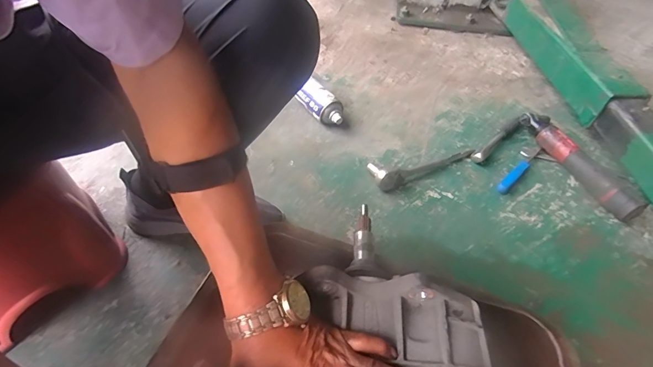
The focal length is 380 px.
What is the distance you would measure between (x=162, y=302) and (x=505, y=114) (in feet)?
2.66

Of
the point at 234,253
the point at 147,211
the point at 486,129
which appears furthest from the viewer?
the point at 486,129

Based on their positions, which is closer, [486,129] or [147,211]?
[147,211]

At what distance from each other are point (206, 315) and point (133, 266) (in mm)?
240

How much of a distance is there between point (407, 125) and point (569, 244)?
0.39 m

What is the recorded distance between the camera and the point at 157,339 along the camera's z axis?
530mm

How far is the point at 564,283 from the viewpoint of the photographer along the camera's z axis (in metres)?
0.61

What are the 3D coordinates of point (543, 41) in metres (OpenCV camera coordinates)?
(0.549, -0.358, 0.967)

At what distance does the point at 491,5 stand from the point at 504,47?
0.16 meters

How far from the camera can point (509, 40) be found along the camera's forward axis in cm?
110.1

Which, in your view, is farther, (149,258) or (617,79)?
(617,79)

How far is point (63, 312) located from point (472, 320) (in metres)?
0.55

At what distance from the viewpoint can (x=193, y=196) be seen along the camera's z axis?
31.2 centimetres

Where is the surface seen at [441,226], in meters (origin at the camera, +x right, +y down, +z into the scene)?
(0.205, 0.076, 0.680)

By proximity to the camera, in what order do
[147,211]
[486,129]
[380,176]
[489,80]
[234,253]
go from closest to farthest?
[234,253], [147,211], [380,176], [486,129], [489,80]

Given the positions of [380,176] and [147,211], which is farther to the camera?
[380,176]

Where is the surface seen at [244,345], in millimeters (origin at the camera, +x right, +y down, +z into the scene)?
(-67, 133, 314)

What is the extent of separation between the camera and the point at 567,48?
876mm

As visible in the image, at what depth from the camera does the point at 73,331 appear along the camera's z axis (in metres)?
0.53

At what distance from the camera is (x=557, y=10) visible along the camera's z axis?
3.027 feet

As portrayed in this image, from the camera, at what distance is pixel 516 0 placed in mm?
1066

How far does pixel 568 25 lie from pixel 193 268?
96.7 cm

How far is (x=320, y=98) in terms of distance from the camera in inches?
32.53
